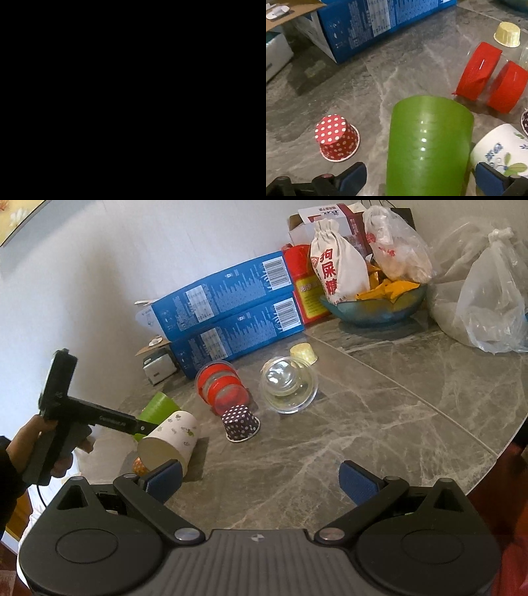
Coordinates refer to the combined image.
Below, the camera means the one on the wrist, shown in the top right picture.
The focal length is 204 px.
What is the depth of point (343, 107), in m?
0.249
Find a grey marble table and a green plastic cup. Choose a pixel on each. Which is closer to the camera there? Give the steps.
Grey marble table: at (406, 67), depth ~ 28.7 cm
Green plastic cup: at (429, 154), depth ~ 14.1 cm
Comparison: 14.1 < 28.7
Answer: green plastic cup
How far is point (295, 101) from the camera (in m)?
0.262
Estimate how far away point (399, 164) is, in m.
0.143
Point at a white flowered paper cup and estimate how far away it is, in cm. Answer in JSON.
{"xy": [512, 159], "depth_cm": 13.7}
